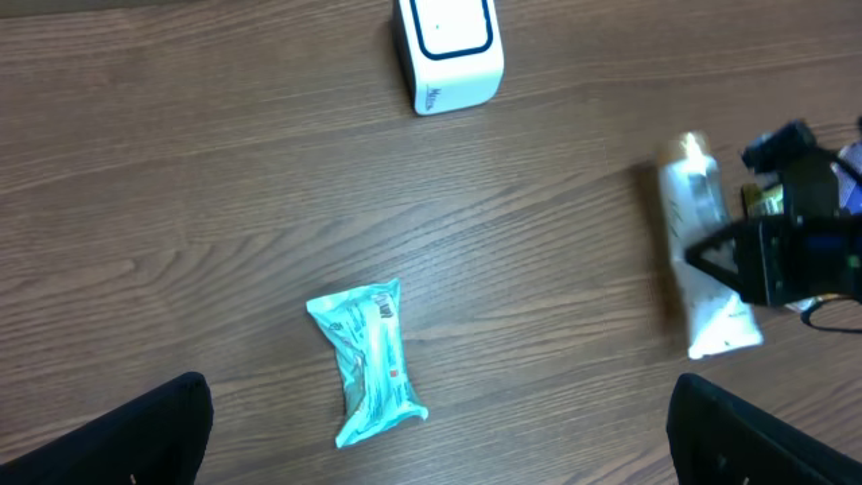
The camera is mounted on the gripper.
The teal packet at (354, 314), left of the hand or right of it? The answer is left.
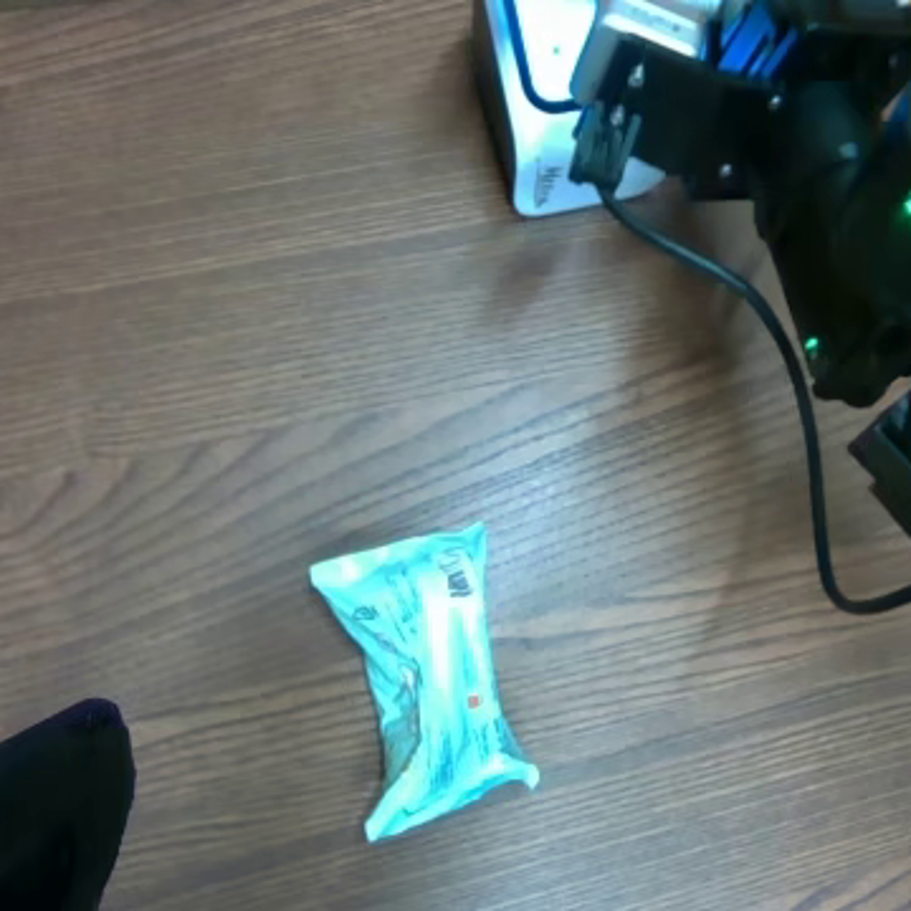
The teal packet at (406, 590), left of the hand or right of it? The answer is left.
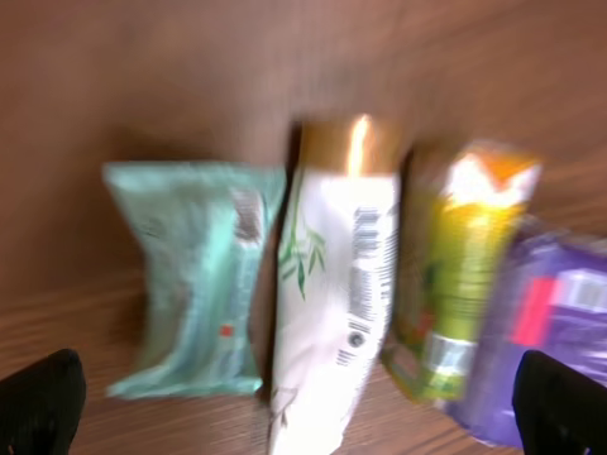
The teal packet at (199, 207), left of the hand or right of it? The answer is left.
